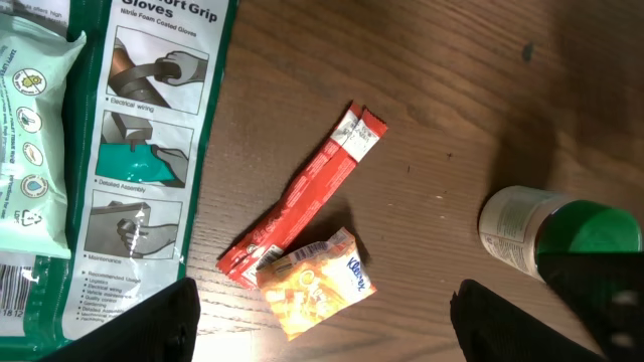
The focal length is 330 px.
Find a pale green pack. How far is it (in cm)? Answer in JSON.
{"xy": [38, 54], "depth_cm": 15.7}
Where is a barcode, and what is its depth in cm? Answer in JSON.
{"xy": [14, 283], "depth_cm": 19.1}
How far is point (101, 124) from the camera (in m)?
0.19
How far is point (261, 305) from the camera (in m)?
0.25
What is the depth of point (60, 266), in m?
0.20
